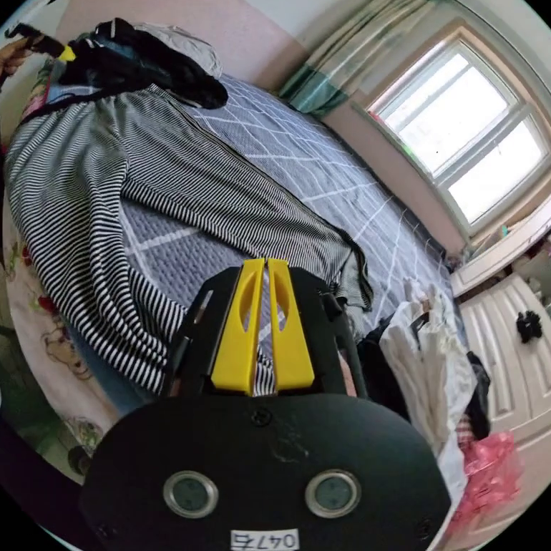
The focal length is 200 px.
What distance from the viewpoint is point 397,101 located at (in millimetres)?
1127

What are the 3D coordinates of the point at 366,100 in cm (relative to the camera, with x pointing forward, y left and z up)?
(108.5, -70.6, 133.5)

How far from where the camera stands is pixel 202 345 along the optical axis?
7.0 centimetres

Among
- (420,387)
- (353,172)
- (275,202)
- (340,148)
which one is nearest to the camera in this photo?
(420,387)

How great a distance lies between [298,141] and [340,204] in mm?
351

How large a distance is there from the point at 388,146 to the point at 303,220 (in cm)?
140.7

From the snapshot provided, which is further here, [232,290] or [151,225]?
[151,225]

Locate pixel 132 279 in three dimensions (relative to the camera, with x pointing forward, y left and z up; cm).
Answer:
(15.8, 13.2, -0.5)

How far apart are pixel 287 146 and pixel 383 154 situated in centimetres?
110.9

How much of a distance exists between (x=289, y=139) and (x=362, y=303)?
0.656m

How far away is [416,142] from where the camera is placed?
123.4 centimetres

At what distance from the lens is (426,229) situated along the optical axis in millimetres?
1313

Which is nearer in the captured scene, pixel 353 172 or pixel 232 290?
pixel 232 290

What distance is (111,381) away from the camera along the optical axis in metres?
0.125

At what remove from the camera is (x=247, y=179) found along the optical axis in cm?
36.2

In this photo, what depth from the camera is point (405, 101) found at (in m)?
1.125

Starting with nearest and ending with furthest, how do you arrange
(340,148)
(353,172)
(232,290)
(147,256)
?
1. (232,290)
2. (147,256)
3. (353,172)
4. (340,148)

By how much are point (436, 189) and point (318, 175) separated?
1226 millimetres

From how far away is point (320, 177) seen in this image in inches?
25.05

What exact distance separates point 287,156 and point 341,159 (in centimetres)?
63.9

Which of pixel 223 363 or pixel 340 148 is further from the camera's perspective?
pixel 340 148

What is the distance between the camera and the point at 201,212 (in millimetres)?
262

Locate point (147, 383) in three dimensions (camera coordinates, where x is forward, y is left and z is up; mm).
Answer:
(134, 106, -91)
